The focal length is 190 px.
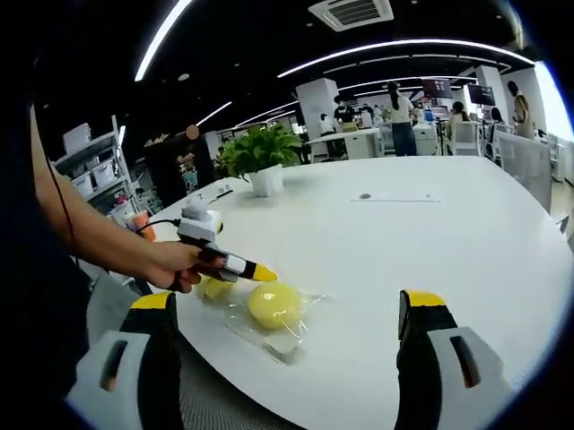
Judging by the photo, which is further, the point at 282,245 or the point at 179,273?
the point at 282,245

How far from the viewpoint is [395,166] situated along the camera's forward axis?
77.3 centimetres

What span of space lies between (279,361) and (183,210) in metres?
0.271

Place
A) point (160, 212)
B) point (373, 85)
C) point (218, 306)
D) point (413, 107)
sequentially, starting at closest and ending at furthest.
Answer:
point (218, 306)
point (160, 212)
point (413, 107)
point (373, 85)

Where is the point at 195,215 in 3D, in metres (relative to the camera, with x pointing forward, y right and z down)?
(0.273, -0.146, 0.007)

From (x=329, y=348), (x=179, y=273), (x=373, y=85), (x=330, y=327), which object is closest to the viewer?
(x=329, y=348)

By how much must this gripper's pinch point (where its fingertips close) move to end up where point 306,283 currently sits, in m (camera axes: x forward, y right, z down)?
(0.195, 0.021, 0.075)

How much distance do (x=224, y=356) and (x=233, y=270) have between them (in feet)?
0.461

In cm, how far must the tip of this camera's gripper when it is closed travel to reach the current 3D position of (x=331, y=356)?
14.7

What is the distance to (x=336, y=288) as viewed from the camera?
28.9 centimetres

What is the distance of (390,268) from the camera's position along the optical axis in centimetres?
28.7

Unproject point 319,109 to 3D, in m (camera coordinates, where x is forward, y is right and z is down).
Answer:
(4.999, 0.927, -3.027)

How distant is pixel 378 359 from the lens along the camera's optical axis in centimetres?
15.5

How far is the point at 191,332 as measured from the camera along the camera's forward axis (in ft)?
0.840

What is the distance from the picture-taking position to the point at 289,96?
522.7cm

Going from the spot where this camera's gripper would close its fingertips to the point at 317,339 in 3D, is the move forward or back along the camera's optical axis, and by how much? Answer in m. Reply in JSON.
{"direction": "forward", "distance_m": 0.086}

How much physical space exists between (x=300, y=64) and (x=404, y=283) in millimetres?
4441

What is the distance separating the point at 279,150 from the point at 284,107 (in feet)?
18.302

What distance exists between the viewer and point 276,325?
0.226 metres

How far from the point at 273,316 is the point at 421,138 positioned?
3.074 meters

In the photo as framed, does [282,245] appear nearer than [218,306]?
No

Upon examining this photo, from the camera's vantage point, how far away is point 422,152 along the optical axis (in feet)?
7.402

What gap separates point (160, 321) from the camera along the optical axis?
6.4cm

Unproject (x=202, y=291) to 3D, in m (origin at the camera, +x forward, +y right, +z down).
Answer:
(0.350, -0.185, 0.173)

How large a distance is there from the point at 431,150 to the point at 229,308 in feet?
10.356

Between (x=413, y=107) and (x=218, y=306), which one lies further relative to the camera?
(x=413, y=107)

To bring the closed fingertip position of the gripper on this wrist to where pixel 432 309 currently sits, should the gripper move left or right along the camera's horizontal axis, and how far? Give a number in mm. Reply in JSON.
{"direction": "right", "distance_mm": 65}
